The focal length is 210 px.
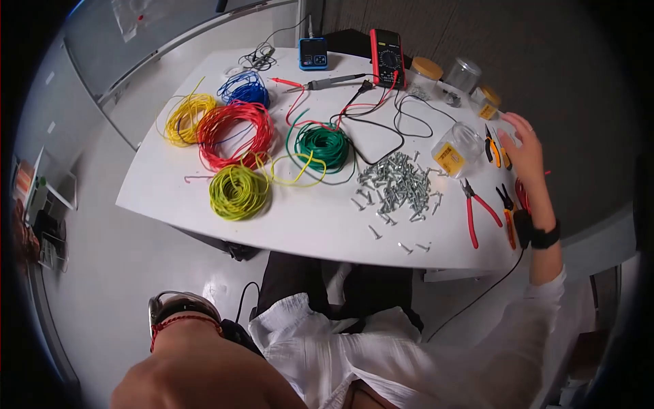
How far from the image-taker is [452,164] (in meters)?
0.373

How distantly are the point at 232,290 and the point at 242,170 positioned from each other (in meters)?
0.818

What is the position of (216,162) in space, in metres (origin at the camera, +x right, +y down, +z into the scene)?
(-0.195, -0.069, 0.316)

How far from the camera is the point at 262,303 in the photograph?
1.467 ft

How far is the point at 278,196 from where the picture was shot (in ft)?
1.108

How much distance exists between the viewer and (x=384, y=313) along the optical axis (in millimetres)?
439

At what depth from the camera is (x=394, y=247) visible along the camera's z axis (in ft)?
1.062

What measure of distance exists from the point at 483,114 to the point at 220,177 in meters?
0.745

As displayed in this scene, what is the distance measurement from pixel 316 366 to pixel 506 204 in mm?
523

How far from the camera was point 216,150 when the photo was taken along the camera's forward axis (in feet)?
1.171

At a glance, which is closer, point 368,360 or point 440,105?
point 368,360

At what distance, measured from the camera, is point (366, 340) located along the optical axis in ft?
0.750

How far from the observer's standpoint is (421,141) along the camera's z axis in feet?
1.364

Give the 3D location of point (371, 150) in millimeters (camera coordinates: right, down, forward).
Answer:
(78, -100, 386)

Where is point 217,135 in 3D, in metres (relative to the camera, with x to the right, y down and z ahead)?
(-0.229, -0.136, 0.364)

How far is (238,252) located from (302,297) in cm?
52.8

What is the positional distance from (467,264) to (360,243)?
8.70 inches

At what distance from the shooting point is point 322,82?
42.9cm

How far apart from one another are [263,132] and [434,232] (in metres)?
0.354
